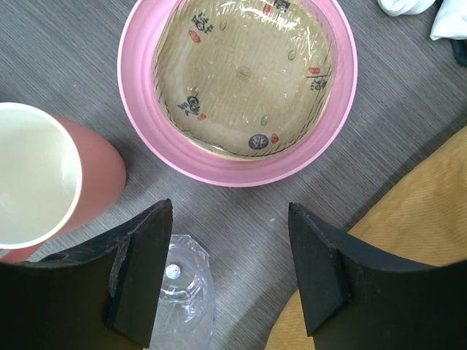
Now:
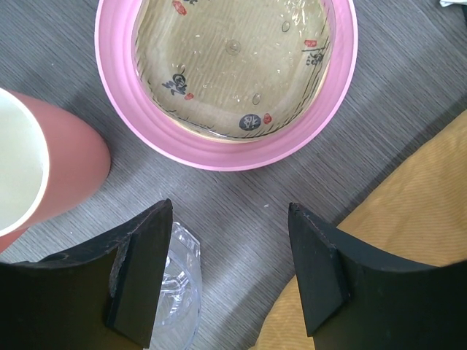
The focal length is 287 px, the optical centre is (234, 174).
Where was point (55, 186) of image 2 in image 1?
[85, 199]
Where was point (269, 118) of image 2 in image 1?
[276, 138]
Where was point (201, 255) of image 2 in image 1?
[210, 267]
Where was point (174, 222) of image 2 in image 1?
[186, 234]
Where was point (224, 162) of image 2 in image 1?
[234, 179]
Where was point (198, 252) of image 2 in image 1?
[207, 264]
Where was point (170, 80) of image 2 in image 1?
[185, 102]
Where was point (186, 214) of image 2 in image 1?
[196, 227]
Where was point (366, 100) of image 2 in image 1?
[365, 123]
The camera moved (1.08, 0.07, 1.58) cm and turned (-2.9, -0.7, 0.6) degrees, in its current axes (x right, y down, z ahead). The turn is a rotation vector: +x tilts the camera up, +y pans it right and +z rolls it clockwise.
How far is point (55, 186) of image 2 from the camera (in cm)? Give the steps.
In image 1: (85, 199)
Lens distortion: small
Corrected for the turn = (85, 199) rotated by (2.9, 0.7, -0.6) degrees = (90, 186)
Shift in x = 90 − 55 = 35 px
Pixels from centre = 90 − 234 = -144 px
Depth = (focal length × move right − pixels from centre × move ahead) ÷ shift = (287 × 1.08 − (-144) × 1.58) ÷ 35 = (309.96 − (-227.52)) ÷ 35 = 537.48 ÷ 35 = 15.4 cm
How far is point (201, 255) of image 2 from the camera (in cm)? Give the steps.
In image 1: (210, 267)
Lens distortion: small
Corrected for the turn = (210, 267) rotated by (2.9, 0.7, -0.6) degrees = (215, 251)
Shift in x = 215 − 201 = 14 px
Pixels from centre = 215 − 234 = -19 px
Depth = (focal length × move right − pixels from centre × move ahead) ÷ shift = (287 × 1.08 − (-19) × 1.58) ÷ 14 = (309.96 − (-30.02)) ÷ 14 = 339.98 ÷ 14 = 24.3 cm
